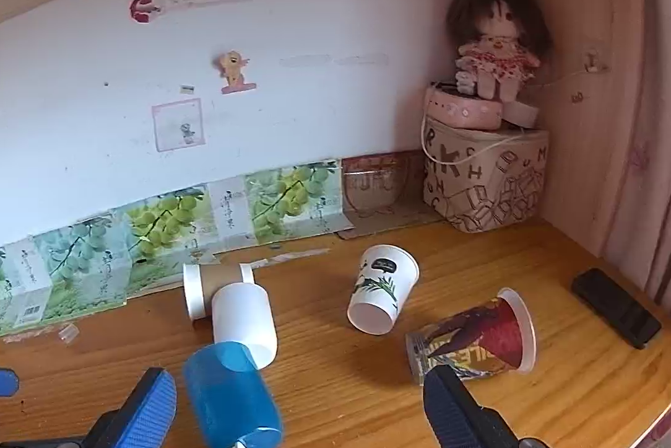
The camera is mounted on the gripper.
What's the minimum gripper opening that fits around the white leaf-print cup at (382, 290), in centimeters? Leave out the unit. 6.1
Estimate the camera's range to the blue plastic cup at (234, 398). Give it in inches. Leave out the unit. 12.0
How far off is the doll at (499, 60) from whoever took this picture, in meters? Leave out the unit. 0.463
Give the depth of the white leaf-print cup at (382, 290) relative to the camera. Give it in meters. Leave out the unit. 0.401
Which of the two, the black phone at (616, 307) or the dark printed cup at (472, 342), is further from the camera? black phone
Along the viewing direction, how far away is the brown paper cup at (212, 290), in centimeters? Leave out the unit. 43.5
